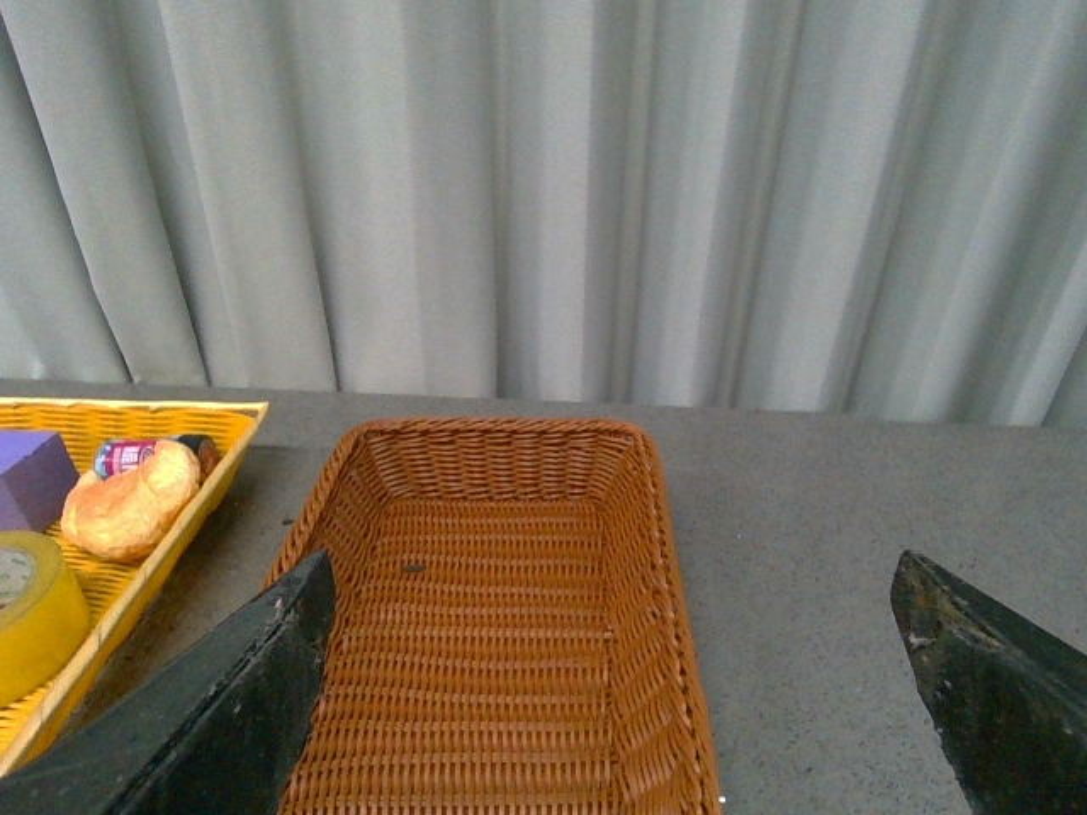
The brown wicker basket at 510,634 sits forty-two centimetres from the camera.
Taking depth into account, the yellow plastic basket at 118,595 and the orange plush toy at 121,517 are five centimetres apart.
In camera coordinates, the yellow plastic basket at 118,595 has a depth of forty-five centimetres.
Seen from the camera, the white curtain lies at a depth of sixty centimetres.
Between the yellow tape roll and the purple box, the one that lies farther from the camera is the purple box.
